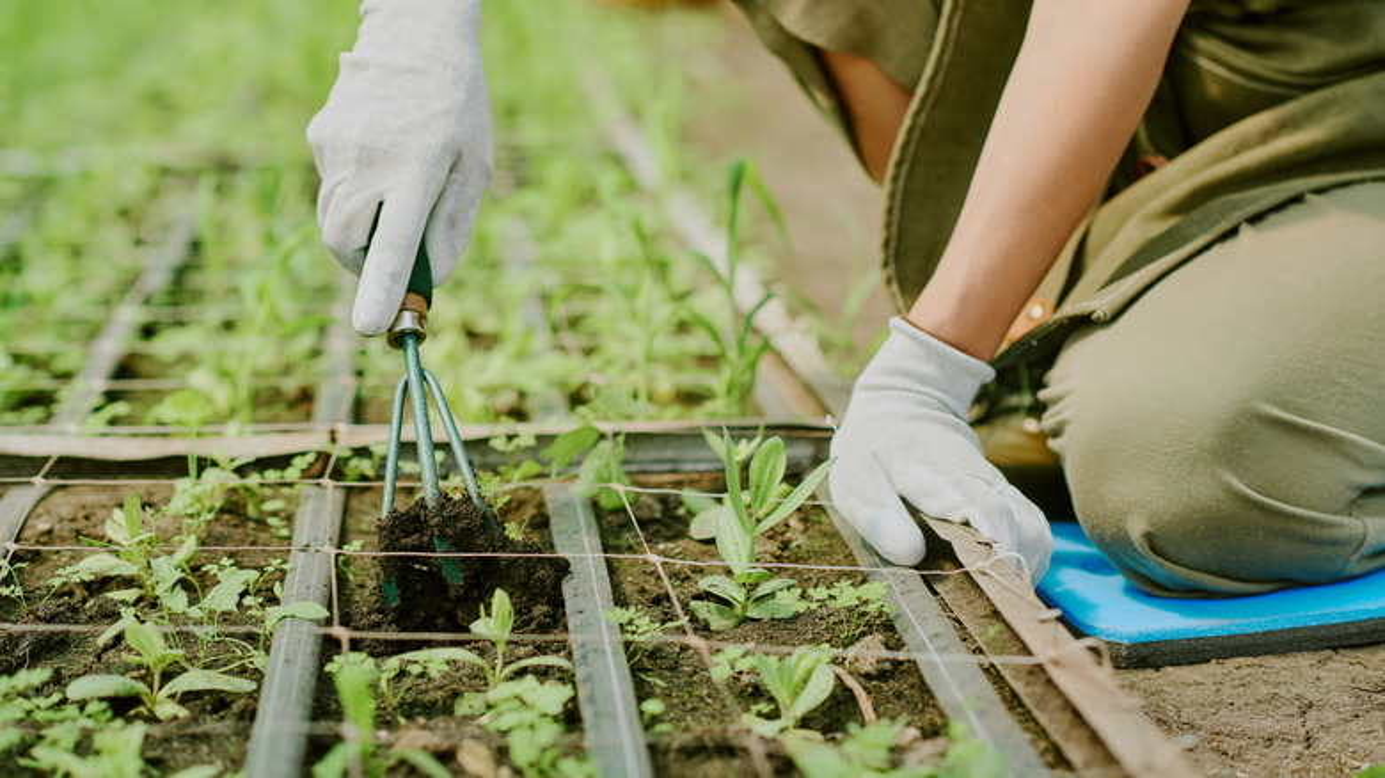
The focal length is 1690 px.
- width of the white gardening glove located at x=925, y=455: 0.118 metres
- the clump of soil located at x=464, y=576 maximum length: 0.099 metres
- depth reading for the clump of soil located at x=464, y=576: 0.881 metres
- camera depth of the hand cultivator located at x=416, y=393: 0.893 metres
